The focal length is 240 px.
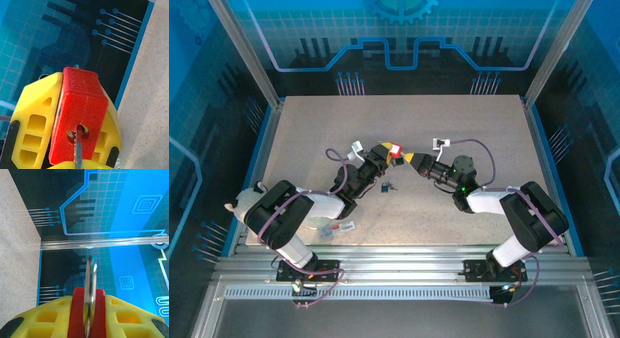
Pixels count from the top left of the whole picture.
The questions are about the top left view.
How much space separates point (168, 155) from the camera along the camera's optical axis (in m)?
0.380

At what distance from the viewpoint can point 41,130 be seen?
0.139m

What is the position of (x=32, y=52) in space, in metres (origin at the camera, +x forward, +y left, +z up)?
(0.714, 0.158, 0.097)

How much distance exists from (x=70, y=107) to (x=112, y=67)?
66.8cm

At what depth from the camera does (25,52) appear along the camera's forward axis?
71.0 centimetres

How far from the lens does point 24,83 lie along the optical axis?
0.705 metres

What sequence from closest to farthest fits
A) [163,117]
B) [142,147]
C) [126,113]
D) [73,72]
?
[73,72], [163,117], [142,147], [126,113]

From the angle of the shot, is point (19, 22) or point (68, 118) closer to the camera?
point (68, 118)

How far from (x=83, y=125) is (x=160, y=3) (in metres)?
0.643

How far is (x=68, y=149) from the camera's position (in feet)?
0.361

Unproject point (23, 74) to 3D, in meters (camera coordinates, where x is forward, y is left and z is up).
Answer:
(0.705, 0.186, 0.029)

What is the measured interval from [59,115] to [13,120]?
41mm

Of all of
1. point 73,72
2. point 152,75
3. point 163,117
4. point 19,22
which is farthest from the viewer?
point 19,22

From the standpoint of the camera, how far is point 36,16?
72.0 centimetres

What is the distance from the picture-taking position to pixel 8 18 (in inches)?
27.72

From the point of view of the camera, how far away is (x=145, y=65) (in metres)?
0.609

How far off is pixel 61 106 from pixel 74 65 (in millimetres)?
633

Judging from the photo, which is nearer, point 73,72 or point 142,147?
point 73,72

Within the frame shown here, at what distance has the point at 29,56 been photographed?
0.711 meters

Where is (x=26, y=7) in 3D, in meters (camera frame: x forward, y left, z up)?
(0.716, 0.178, 0.236)

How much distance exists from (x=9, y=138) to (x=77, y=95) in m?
0.060

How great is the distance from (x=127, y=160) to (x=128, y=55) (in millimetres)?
376
